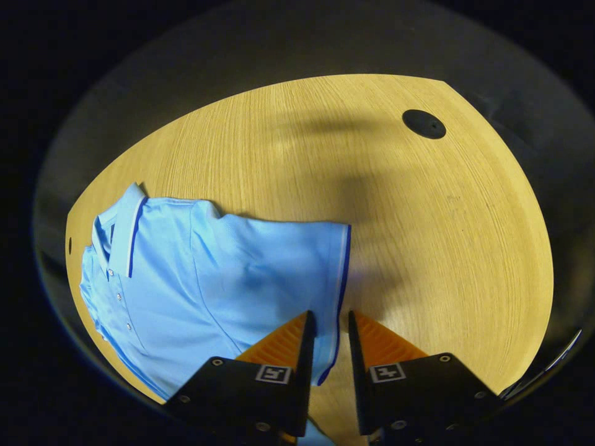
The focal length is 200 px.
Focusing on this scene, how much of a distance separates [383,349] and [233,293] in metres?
0.109

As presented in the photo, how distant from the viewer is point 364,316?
0.114m

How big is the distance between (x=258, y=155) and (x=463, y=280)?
213mm

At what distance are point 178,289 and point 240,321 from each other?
0.198ft

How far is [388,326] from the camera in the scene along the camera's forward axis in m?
0.114

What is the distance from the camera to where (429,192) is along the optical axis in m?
0.134

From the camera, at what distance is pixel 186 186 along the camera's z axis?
0.569 ft

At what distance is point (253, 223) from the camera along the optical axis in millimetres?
144

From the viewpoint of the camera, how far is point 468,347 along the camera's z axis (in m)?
0.088

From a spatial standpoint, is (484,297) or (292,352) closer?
(292,352)

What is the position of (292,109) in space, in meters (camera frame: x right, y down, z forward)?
(-0.010, -0.136, 0.180)

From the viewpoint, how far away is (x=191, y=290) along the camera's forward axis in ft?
0.437

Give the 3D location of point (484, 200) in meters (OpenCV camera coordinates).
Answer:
(0.171, -0.026, 0.122)

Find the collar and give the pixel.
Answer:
[124,229]

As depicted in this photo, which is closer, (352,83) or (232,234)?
(232,234)

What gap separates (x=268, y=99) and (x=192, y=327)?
275mm

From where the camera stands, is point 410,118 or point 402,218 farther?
point 410,118

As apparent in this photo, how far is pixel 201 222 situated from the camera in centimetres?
14.8
